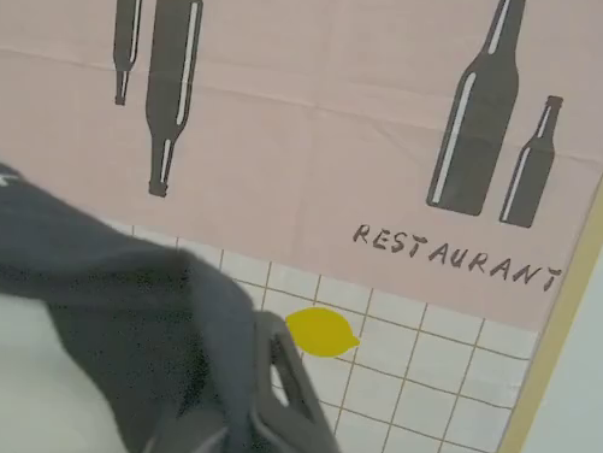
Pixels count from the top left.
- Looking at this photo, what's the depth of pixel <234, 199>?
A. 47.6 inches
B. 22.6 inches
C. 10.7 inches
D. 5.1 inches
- B
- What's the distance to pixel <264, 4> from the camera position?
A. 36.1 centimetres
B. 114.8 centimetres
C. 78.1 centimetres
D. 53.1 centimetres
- D
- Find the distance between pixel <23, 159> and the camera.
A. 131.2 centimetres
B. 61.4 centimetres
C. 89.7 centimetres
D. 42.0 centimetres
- B
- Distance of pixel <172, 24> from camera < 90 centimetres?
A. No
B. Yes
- B
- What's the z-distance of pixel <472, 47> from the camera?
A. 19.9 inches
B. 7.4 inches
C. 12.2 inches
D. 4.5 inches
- A
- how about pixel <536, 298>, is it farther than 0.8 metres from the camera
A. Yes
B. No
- B
